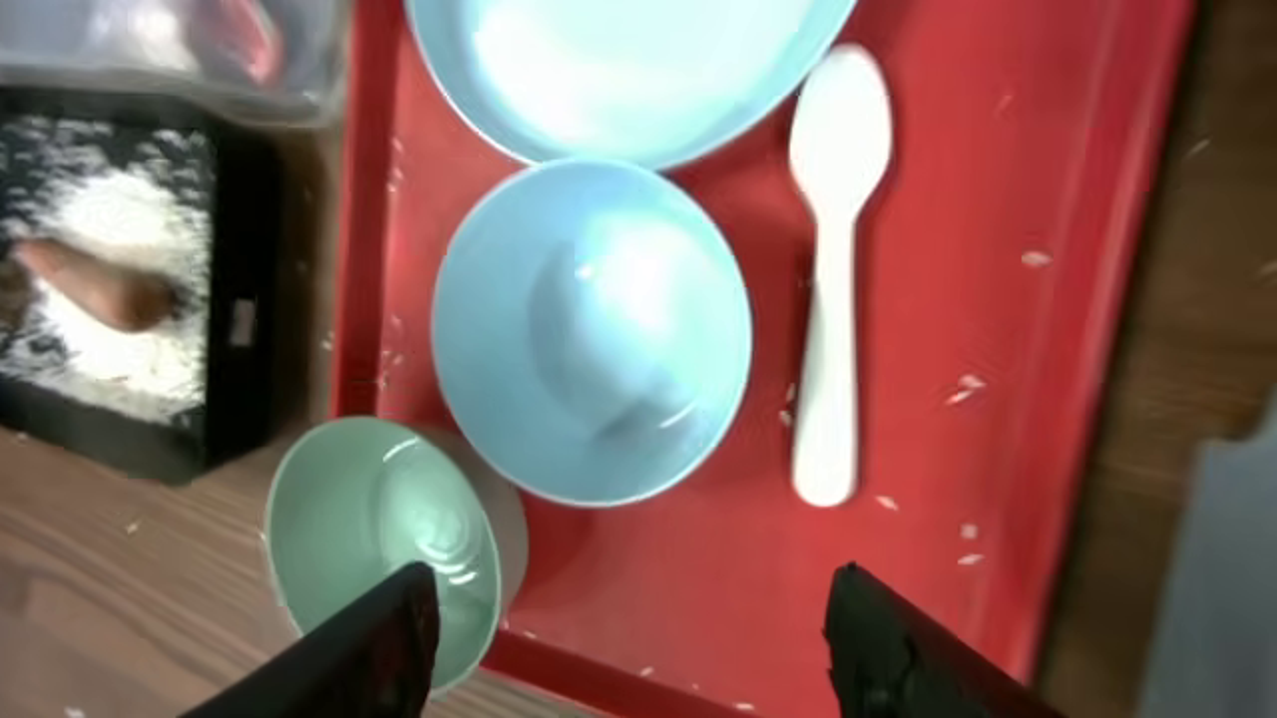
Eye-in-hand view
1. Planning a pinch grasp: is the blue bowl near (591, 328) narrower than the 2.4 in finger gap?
no
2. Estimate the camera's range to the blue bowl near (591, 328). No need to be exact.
~27 cm
